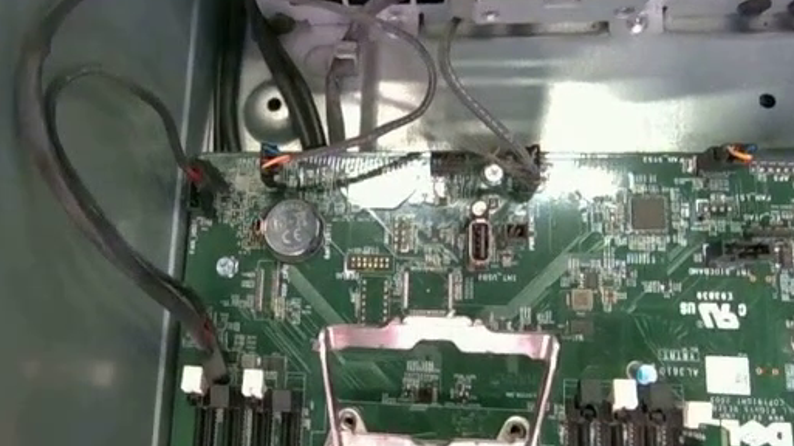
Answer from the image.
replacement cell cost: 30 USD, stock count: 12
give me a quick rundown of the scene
A green circuit board sits inside a grey metal case, with a silver metal frame near the bottom middle and a round battery at the upper left. Dark cables run down the left side and along the top edge of the board. Rows of dark slots with white and black latches show at the bottom left and bottom right.
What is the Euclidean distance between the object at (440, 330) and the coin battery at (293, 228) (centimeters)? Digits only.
8.0
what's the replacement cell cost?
30 USD
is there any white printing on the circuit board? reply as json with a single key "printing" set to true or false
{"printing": true}
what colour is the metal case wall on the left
The case wall on the left is grey.
